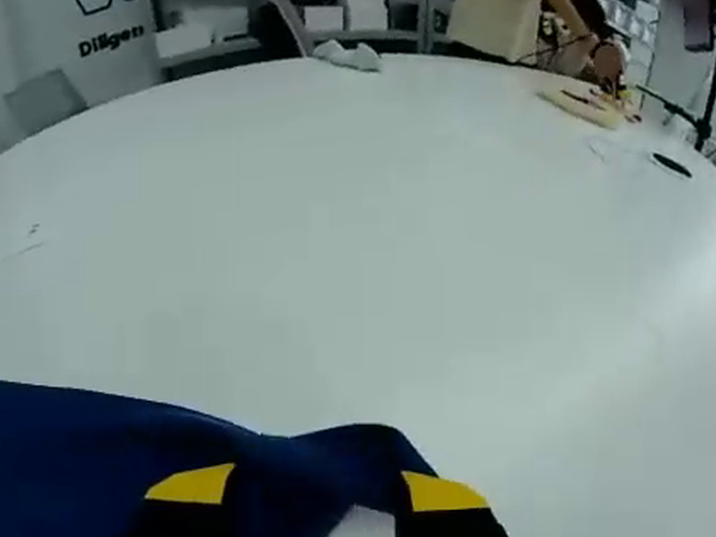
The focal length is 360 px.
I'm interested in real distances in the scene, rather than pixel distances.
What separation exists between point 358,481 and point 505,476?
2.85 inches

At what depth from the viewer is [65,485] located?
0.100 m

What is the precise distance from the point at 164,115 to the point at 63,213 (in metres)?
0.277

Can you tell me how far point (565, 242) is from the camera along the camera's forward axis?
0.844ft

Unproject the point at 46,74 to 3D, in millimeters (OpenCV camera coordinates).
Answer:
(-1550, -1115, 1140)

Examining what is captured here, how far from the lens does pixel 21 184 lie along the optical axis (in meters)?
0.356

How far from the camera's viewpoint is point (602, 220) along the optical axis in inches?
11.44

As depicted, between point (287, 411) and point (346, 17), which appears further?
point (346, 17)

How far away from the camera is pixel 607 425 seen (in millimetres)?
147

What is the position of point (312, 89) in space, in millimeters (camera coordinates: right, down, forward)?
(-64, -294, 532)

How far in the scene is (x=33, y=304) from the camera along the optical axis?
0.189 metres

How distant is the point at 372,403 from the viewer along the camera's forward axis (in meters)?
0.157

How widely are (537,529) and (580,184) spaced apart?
1.150 ft

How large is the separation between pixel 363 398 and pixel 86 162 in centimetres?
47.5

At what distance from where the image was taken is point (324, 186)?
0.968 feet

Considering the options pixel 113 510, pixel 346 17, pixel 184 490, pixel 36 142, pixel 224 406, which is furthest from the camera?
pixel 346 17

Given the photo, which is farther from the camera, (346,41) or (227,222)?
(346,41)

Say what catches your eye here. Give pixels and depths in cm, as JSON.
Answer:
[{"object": "table", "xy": [423, 225], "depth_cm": 25.9}, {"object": "blue sleeve", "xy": [135, 454], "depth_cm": 11.4}]
